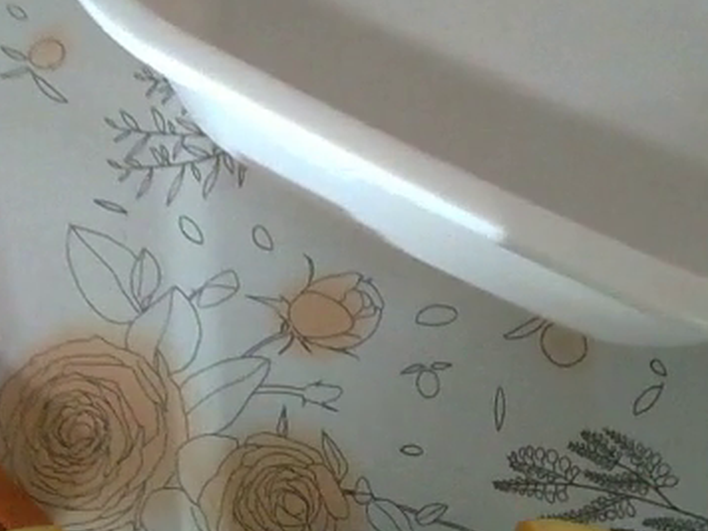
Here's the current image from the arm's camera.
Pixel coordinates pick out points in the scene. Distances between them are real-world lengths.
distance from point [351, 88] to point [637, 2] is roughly 6.7 cm
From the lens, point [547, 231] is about 9.8 cm away.
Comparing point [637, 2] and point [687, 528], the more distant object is point [637, 2].
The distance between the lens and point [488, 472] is 15.2 cm.
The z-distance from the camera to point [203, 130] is 16.5 cm.
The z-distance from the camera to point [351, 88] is 17.3 cm.
